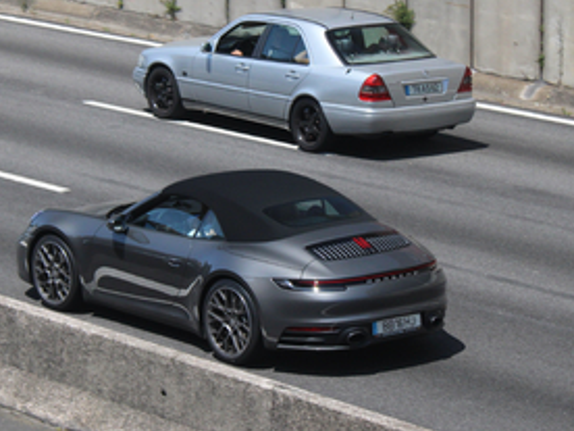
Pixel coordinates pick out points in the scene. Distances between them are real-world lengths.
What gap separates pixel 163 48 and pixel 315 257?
9.65 metres

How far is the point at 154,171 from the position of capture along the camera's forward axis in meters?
17.0

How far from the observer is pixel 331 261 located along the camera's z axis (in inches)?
432

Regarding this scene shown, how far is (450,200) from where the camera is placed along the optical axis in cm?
1637

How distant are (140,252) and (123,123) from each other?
798cm

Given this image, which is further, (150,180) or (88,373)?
(150,180)

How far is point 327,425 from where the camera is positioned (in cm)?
850

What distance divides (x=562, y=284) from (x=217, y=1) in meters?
13.9

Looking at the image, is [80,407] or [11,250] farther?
[11,250]

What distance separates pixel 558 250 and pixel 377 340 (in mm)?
4088

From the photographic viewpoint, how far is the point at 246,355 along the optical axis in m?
11.1

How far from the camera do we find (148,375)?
31.0 ft

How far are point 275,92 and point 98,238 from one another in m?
6.97

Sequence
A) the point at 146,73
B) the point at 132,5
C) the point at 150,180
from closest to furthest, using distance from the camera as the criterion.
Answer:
the point at 150,180, the point at 146,73, the point at 132,5

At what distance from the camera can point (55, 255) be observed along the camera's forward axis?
1238cm

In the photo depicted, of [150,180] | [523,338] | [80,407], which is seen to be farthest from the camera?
[150,180]

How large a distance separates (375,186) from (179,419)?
7853 mm

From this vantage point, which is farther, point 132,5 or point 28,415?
point 132,5

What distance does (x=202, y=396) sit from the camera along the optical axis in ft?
30.0

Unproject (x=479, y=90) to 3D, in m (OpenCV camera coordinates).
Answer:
(2.83, -1.85, 22.73)

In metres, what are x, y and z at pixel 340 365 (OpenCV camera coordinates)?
(0.40, 1.13, 11.58)

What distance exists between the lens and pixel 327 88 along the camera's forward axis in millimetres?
18016

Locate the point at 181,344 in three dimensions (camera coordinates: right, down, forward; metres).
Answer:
(-0.82, 1.00, 11.81)
